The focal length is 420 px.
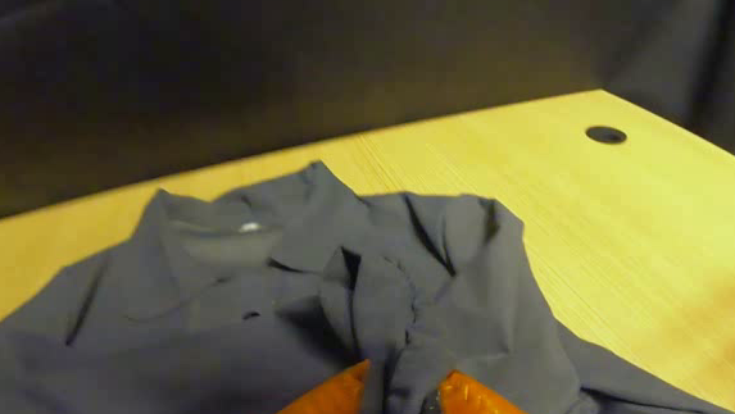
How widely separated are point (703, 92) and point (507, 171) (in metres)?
0.476

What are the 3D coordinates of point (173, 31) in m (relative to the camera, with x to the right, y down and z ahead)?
(-0.175, -0.171, 0.304)

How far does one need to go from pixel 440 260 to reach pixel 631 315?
5.75 inches

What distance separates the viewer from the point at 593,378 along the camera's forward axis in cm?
17.5

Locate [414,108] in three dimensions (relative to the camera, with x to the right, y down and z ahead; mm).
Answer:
(53, -128, 454)

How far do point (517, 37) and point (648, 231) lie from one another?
0.283m

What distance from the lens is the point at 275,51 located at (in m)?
0.354

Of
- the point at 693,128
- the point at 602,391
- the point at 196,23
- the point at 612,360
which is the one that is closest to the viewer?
the point at 602,391

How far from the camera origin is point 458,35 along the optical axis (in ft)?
1.280

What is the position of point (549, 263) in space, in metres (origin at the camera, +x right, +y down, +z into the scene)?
(0.137, 0.050, 0.287)

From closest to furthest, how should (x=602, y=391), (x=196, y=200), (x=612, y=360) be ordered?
(x=602, y=391), (x=612, y=360), (x=196, y=200)

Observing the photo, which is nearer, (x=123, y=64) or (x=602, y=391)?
(x=602, y=391)

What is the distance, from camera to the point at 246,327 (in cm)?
24.4

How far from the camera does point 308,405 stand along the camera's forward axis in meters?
0.109

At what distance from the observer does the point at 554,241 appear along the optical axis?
0.999ft

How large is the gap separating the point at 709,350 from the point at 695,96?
1.848 ft

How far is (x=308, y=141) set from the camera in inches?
18.05

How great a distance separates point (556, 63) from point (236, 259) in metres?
0.454

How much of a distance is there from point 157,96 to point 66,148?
5.27 inches

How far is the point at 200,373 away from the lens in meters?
0.212

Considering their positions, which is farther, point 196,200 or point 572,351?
point 196,200

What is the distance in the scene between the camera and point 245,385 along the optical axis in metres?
0.204
